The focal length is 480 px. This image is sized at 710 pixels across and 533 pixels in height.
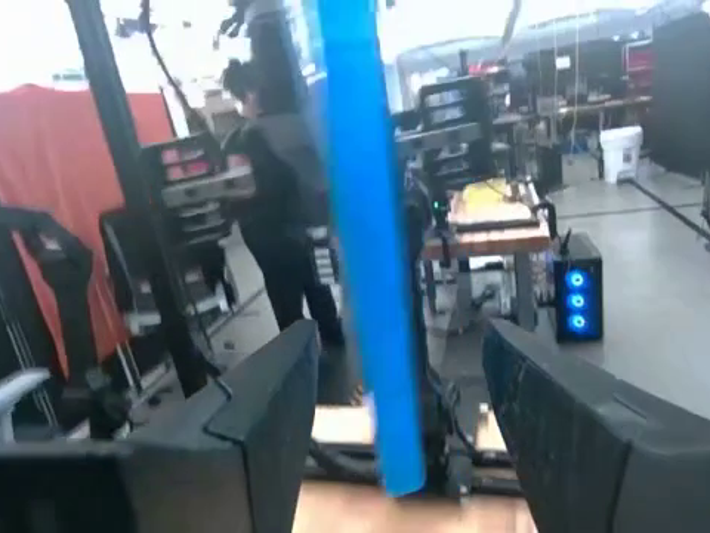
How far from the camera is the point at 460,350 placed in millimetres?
2480

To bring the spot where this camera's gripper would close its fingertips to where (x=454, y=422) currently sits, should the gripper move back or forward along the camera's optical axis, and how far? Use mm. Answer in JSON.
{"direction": "forward", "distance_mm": 569}

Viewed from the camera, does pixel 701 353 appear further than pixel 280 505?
Yes

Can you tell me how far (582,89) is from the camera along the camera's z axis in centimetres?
499.2

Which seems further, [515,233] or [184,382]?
[515,233]

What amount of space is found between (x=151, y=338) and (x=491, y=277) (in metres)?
2.235

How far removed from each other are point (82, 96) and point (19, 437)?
1761mm

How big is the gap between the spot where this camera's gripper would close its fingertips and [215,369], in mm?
693

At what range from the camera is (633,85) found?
192.87 inches

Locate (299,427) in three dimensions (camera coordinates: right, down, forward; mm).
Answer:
(-10, 28, 84)

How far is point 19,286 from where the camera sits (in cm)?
219.9

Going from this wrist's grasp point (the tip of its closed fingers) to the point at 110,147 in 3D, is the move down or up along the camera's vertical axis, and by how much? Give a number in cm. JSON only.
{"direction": "up", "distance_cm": 18.2}

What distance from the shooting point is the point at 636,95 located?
4.932 meters

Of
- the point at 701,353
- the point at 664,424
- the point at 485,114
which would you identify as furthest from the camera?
the point at 701,353

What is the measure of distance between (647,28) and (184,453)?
6.047m

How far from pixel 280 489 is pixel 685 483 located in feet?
0.178

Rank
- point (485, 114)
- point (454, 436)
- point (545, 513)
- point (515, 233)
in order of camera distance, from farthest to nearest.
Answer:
point (515, 233) → point (454, 436) → point (485, 114) → point (545, 513)

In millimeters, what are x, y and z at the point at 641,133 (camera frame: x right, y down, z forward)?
(3105, -1437, 5062)

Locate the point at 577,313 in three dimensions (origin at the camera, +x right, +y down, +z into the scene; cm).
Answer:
(120.9, 25.2, 255.6)

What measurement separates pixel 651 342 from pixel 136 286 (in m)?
2.739

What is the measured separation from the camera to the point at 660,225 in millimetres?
4138

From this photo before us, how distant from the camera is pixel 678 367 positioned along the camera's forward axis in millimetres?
2259

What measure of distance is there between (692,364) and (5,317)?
3226mm

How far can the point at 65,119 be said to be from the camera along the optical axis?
243.7cm

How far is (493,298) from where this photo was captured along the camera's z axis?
9.648 ft

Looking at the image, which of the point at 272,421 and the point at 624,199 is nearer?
the point at 272,421

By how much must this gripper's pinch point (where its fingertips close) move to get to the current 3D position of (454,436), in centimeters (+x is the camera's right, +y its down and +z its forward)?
(14.0, 23.9, 60.9)
